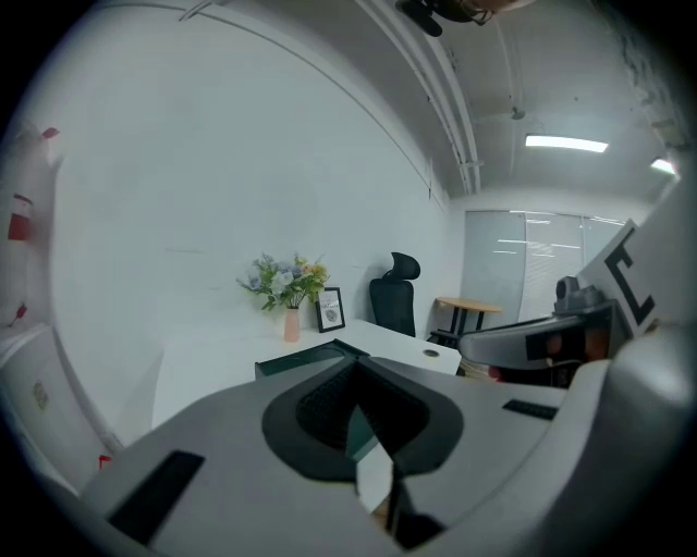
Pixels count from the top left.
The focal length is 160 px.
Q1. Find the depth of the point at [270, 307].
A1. 20.8 inches or so.

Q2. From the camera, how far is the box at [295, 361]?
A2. Roughly 13.6 inches from the viewpoint.

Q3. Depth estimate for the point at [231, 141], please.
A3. 15.5 inches, roughly.

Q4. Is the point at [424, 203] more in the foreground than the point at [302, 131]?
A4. no

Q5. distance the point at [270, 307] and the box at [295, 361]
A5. roughly 10.0 inches

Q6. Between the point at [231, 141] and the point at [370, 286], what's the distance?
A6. Straight line: 36.3 inches.

